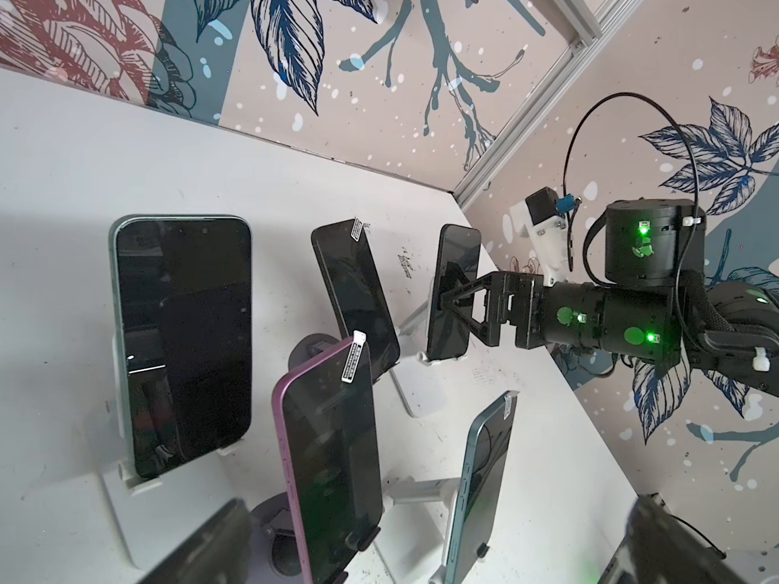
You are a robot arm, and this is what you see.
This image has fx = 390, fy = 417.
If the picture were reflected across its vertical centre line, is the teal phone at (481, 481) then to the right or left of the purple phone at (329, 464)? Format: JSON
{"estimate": "left"}
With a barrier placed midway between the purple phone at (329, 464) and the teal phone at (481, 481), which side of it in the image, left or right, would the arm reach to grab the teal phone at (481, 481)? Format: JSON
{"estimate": "right"}
